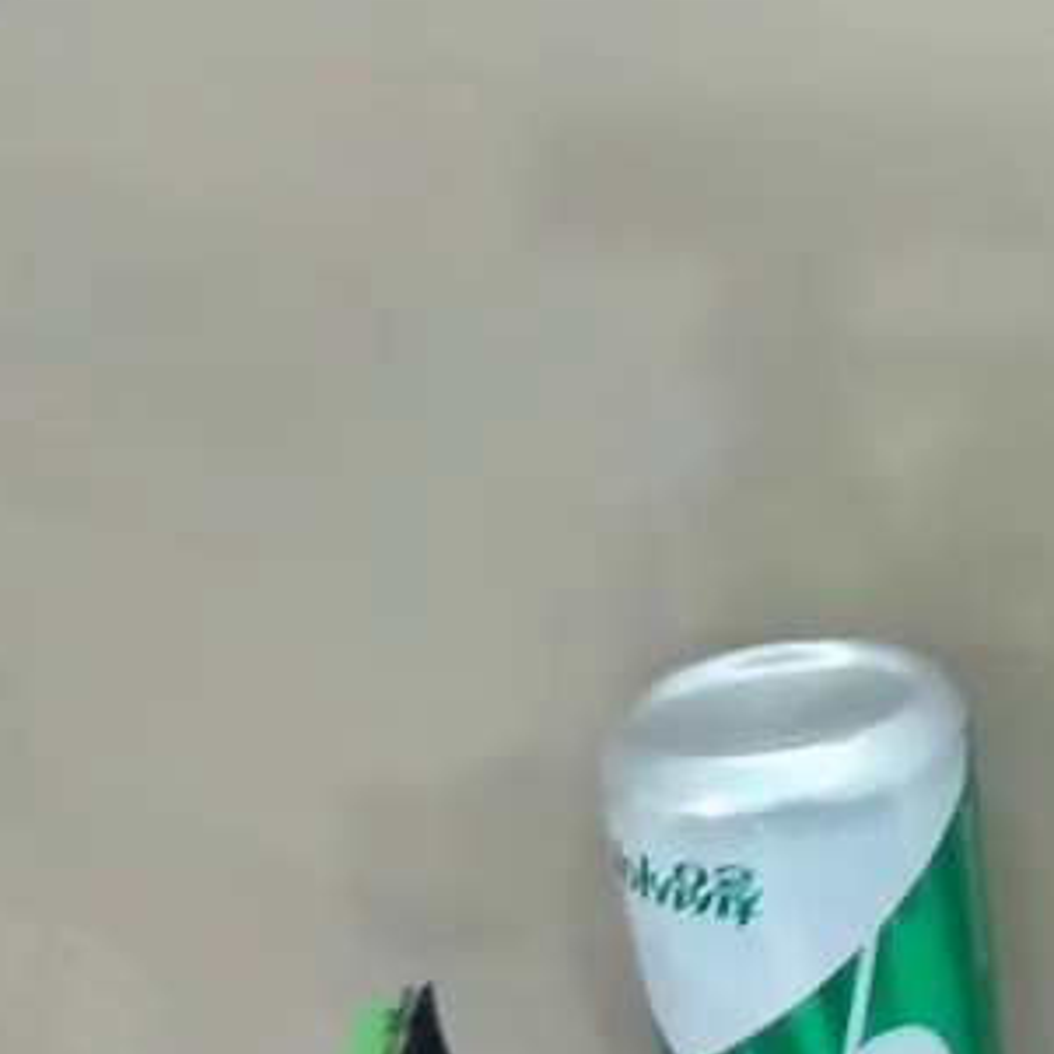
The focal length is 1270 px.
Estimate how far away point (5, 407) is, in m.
0.19
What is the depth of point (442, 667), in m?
0.20
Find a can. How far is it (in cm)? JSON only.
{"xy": [789, 782], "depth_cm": 15.5}
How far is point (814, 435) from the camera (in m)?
0.19
